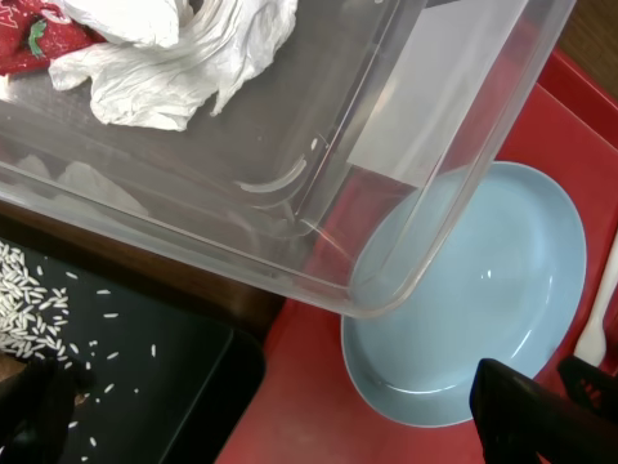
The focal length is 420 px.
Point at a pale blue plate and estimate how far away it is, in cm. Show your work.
Position in the image: (491, 307)
Edges: (376, 410), (574, 207)
Span in the image = √((574 - 376)² + (410 - 207)²) = 284 px
Actual span ≈ 18.6 cm
Distance from the camera = focal length × actual span / span in the image = 420 × 18.6 / 284 = 27.5 cm
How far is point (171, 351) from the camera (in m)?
0.24
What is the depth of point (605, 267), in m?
0.32
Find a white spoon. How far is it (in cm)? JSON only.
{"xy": [590, 348], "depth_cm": 33.4}
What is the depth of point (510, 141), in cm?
26.8
